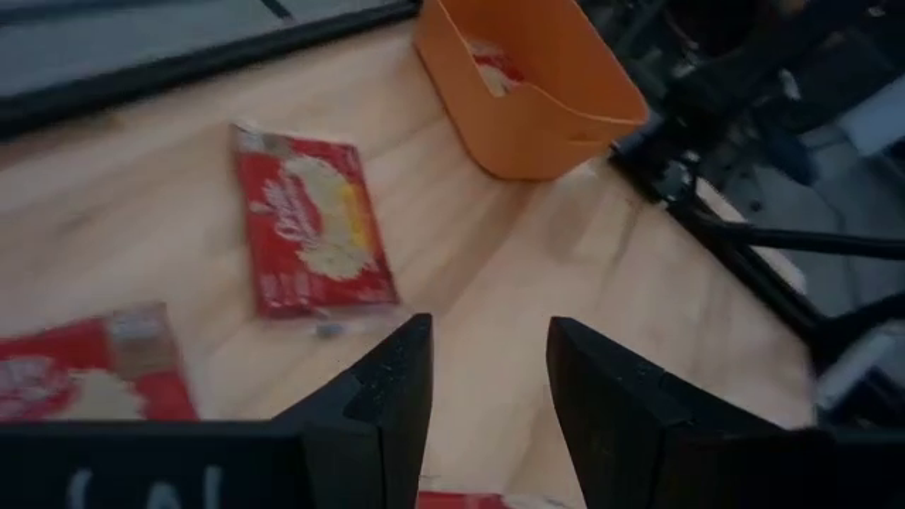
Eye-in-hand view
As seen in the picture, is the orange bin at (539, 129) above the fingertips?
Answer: Yes.
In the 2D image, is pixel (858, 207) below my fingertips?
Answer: No.
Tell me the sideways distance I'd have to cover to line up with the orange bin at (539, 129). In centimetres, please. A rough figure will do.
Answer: 7 cm right, roughly.
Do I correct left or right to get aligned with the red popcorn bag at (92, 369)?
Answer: I'm going with left.
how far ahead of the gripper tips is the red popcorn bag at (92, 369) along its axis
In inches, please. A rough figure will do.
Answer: It's 4 in.
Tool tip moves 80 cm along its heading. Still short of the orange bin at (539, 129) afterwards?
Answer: no
